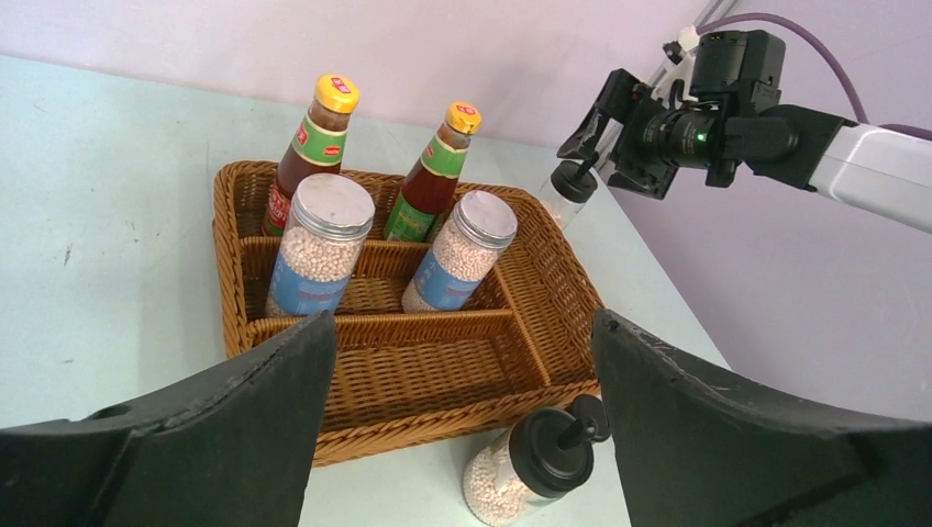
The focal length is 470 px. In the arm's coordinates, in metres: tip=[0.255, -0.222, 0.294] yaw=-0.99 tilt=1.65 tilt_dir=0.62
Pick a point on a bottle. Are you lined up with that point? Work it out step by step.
Bottle: at (315, 148)
Spot straight below the gripper: below the picture
Error right in the picture ~ -0.071 m
Error up in the picture ~ 0.242 m
Picture right, in the arm's axes = (cos(yaw), sin(yaw)) = (cos(-0.99), sin(-0.99)) = (0.549, -0.836)
Picture up, in the arm's axes = (-sin(yaw), cos(yaw)) = (0.836, 0.549)
Move = error right * picture right + error up * picture up = -0.071 * (0.549, -0.836) + 0.242 * (0.836, 0.549) = (0.163, 0.192) m
New position = tip + move = (0.255, -0.222) + (0.163, 0.192) = (0.418, -0.030) m
Length of the move = sqrt(0.163**2 + 0.192**2) = 0.252 m
Lined up (within 0.02 m)? 0.252 >= 0.02, so no
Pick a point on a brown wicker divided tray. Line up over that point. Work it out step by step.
Brown wicker divided tray: at (444, 373)
Spot straight below the gripper: below the picture
Error right in the picture ~ 0.107 m
Error up in the picture ~ 0.162 m
Picture right, in the arm's axes = (cos(yaw), sin(yaw)) = (cos(-0.99), sin(-0.99)) = (0.549, -0.836)
Picture up, in the arm's axes = (-sin(yaw), cos(yaw)) = (0.836, 0.549)
Move = error right * picture right + error up * picture up = 0.107 * (0.549, -0.836) + 0.162 * (0.836, 0.549) = (0.194, -0.001) m
New position = tip + move = (0.255, -0.222) + (0.194, -0.001) = (0.449, -0.223) m
Length of the move = sqrt(0.194**2 + (-0.001)**2) = 0.194 m
Lined up before the move (within 0.02 m)? 0.194 >= 0.02, so no
